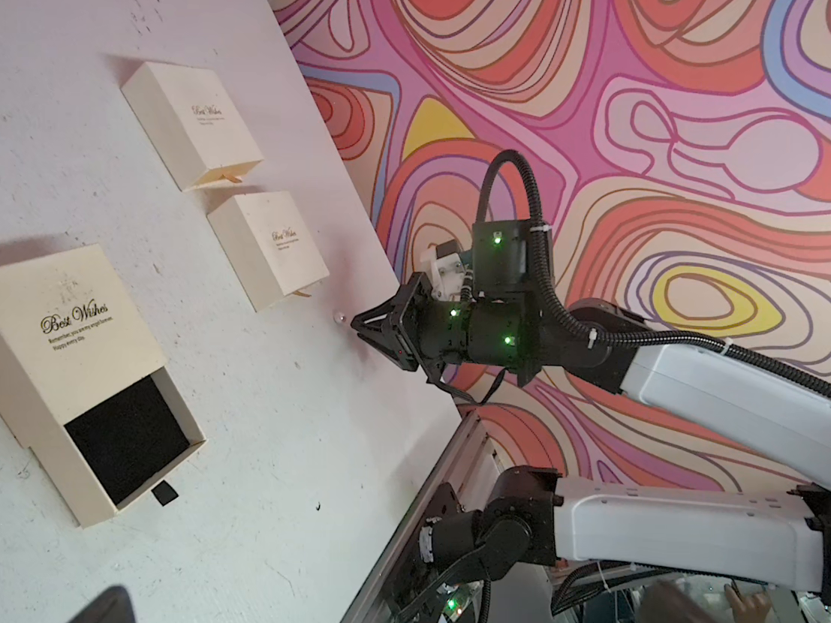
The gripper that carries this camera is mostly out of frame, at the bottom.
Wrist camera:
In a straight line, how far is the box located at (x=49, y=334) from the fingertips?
approximately 0.239 metres
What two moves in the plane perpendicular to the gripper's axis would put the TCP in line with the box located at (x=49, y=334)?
left: 0.168 metres; down: 0.029 metres
